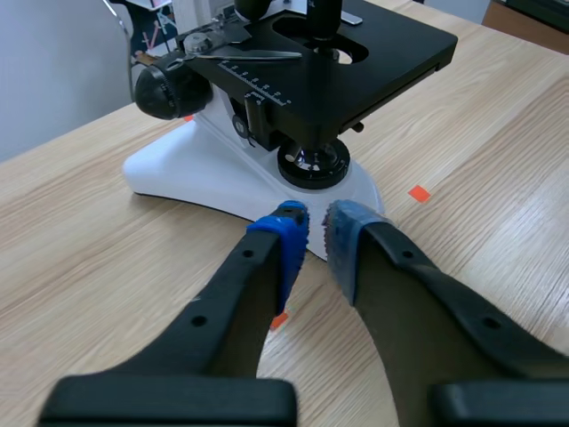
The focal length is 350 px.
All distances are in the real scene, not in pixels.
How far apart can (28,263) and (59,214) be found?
63 mm

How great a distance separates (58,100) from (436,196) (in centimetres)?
136.0

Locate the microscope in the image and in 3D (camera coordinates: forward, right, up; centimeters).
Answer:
(204, 173), at (34.4, -8.1, 4.5)

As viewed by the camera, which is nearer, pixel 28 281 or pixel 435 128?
pixel 28 281

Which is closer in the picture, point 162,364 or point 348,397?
point 162,364

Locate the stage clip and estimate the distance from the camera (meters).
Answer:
[253, 55], 0.219 meters

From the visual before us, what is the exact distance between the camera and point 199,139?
35.9cm

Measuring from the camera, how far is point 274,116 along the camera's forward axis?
0.198m

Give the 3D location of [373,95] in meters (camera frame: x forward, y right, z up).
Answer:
(0.195, 0.048, 0.069)

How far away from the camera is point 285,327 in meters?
0.306

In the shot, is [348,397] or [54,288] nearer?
[348,397]

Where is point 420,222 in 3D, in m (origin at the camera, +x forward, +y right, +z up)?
(0.371, 0.142, -0.003)

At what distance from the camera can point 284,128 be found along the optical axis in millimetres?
197

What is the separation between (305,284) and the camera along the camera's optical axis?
0.330 meters

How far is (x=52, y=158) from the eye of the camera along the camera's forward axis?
1.472 feet

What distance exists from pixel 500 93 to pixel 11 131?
1.383 meters

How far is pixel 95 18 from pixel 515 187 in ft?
4.923

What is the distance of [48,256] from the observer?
1.172 feet

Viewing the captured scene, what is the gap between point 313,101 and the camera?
0.624 feet
